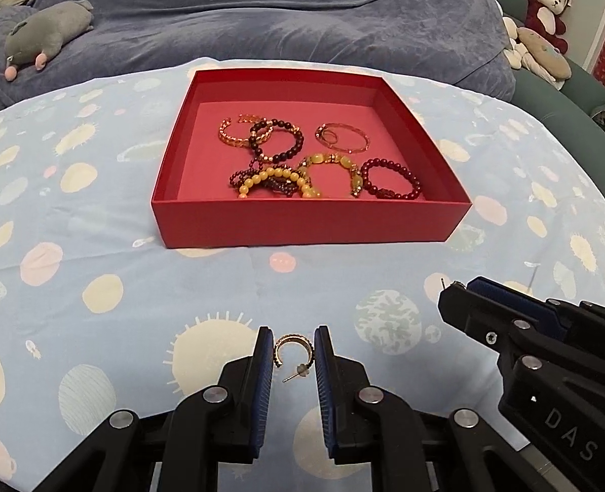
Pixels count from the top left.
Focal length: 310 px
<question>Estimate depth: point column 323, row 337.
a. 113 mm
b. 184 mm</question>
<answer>a</answer>
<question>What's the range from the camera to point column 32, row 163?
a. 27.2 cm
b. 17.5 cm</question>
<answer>a</answer>
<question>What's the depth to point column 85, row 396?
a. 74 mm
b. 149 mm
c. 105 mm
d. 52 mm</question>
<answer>b</answer>
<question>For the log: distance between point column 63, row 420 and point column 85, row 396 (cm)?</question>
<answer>2.6 cm.</answer>
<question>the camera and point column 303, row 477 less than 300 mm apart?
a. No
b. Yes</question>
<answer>b</answer>
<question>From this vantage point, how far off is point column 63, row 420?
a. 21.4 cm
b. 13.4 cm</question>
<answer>b</answer>
